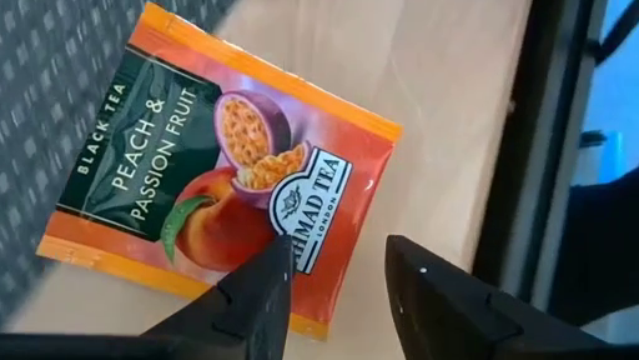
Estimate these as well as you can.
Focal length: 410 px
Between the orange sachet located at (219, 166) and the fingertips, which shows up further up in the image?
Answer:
the orange sachet located at (219, 166)
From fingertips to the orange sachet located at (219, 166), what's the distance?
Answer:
0.037 m
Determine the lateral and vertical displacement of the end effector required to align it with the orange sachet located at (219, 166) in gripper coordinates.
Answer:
left by 0.028 m, then up by 0.023 m
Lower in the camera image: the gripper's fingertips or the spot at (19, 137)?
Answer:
the gripper's fingertips
